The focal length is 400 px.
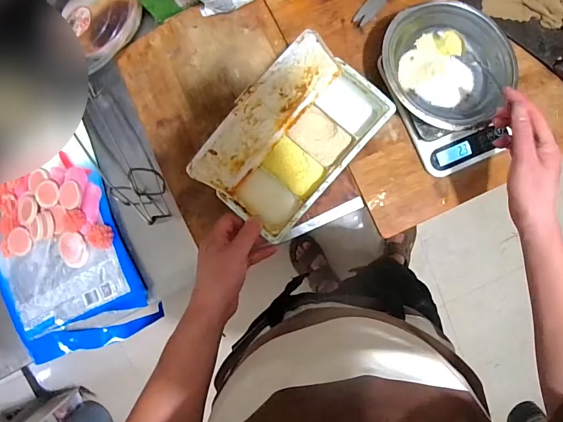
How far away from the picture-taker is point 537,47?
45.1 centimetres

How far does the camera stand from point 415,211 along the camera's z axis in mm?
497

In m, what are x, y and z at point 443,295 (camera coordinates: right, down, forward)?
(0.550, 0.283, 1.246)

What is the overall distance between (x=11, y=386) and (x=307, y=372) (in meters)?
1.829

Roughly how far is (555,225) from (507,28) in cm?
32.3

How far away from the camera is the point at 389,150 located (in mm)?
492

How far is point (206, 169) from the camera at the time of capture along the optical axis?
430mm

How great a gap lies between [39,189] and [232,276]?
38.0cm

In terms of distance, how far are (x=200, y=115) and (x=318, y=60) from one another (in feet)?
0.584

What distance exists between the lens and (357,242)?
1292 millimetres

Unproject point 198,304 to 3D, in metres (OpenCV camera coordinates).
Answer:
(-0.088, 0.096, 0.401)

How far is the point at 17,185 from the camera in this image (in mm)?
563

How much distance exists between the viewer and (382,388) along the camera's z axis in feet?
0.931

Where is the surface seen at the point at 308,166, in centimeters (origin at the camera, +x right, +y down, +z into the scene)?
(3.2, -5.4, 48.1)

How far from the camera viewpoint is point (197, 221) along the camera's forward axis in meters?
0.521

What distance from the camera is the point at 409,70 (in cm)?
45.2

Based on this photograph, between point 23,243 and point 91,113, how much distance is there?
0.244 m
